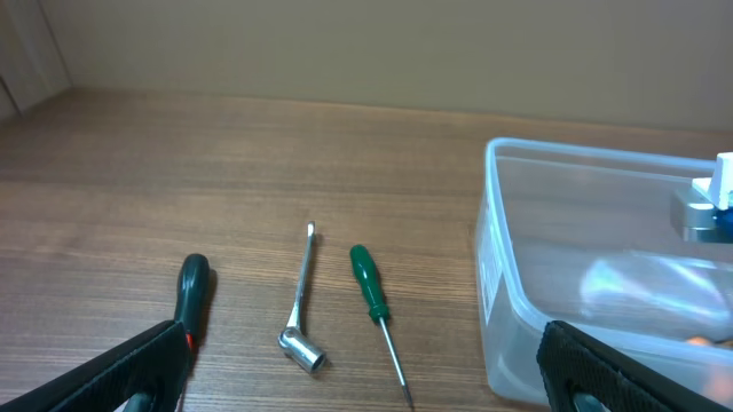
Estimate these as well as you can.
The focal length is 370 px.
If you listed the objects in the order a Hebrew reader scans a line, which comes first, the dark rounded handle near (195, 269) or the screwdriver near (362, 262)?
the screwdriver
Suppose someone at the camera is told the dark rounded handle near (195, 269) is rightward of the screwdriver near (362, 262). Were they told the truth?
no
